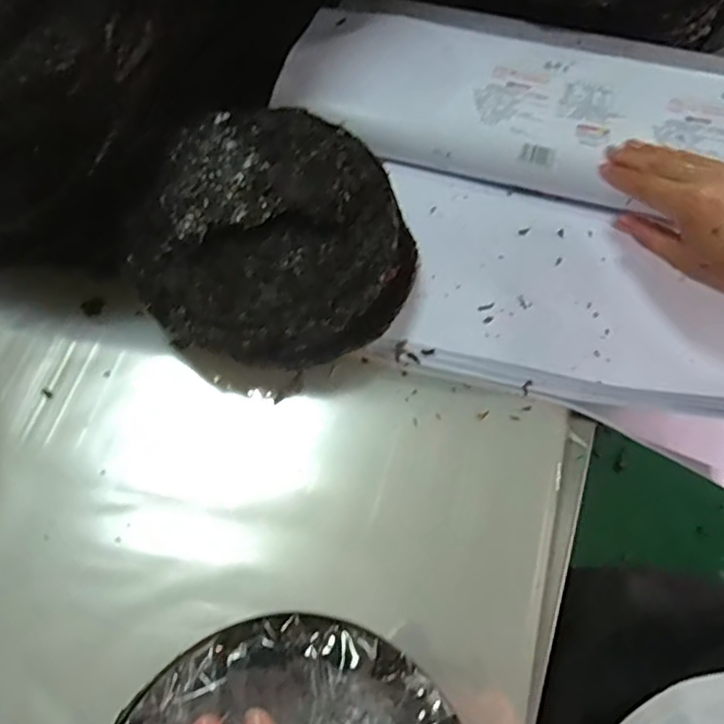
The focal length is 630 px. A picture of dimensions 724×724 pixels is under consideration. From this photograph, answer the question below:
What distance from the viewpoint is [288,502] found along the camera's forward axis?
450mm

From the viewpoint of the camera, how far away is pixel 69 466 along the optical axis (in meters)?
0.458

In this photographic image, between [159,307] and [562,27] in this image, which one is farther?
[562,27]

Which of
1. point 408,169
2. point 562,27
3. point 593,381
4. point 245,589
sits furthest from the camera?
point 562,27

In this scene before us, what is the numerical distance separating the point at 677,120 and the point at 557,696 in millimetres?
487

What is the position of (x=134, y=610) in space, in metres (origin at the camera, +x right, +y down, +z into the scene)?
(-0.153, 0.166, 0.413)

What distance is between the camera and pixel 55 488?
1.475 ft

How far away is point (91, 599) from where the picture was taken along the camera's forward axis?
16.39 inches

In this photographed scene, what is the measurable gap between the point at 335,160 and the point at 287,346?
0.488ft

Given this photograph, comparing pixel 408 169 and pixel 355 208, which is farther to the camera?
pixel 408 169

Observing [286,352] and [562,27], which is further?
[562,27]

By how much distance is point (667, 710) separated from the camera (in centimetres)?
40.6

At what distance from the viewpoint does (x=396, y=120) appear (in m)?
0.579

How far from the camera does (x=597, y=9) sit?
2.044ft

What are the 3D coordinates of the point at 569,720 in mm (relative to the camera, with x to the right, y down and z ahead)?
(146, 252, 433)

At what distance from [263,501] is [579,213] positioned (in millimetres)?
359

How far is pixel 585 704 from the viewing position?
17.03 inches

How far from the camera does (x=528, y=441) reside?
46.4 cm

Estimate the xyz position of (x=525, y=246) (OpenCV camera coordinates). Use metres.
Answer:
(0.138, -0.097, 0.535)

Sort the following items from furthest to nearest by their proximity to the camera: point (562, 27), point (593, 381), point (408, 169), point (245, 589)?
point (562, 27)
point (408, 169)
point (593, 381)
point (245, 589)

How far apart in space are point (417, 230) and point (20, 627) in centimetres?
42.2

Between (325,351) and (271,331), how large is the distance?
0.147ft

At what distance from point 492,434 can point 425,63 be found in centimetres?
35.8
